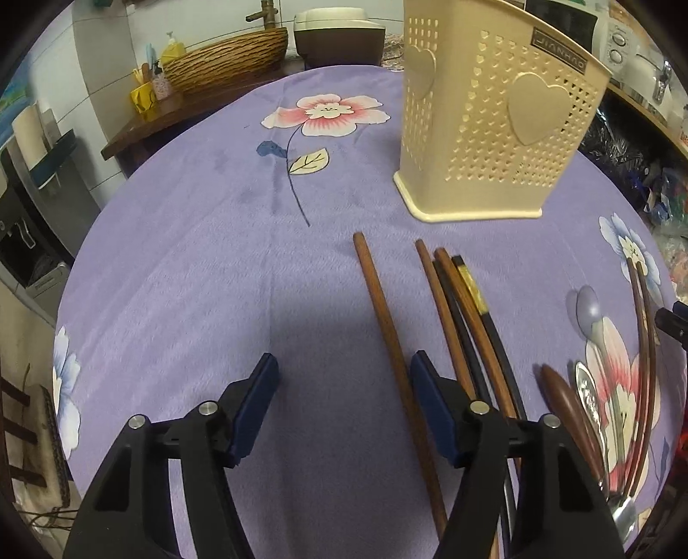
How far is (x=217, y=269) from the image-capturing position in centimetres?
15.4

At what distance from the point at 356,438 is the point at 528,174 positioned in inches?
7.77

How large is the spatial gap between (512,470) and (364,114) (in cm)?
36.5

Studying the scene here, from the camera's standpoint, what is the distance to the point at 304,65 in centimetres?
53.5

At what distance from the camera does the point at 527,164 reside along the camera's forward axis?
133 millimetres

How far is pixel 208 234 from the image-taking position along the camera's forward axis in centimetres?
17.1

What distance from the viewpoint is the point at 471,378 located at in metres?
0.118

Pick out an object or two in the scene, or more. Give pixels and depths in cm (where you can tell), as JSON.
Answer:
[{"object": "cooker", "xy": [339, 30]}, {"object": "wooden spoon", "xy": [563, 400]}, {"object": "cream perforated holder", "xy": [495, 142], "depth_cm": 12.1}, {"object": "grey spoon", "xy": [591, 314]}, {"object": "woven basket", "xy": [228, 59]}, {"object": "metal spoon", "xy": [588, 395]}]

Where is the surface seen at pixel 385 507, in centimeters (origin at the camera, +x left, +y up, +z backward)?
(-1.8, -9.7, -8.7)

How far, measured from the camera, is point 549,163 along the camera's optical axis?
5.21 inches

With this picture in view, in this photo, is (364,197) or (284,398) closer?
(284,398)

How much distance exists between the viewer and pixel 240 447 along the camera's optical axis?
0.062 metres

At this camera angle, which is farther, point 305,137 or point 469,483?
point 305,137

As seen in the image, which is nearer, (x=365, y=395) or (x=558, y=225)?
(x=365, y=395)

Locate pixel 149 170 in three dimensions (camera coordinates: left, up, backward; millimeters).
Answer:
(248, 150, -241)

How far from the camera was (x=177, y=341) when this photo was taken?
0.128 m

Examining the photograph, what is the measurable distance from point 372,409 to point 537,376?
0.316 ft

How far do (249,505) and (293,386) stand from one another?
66mm
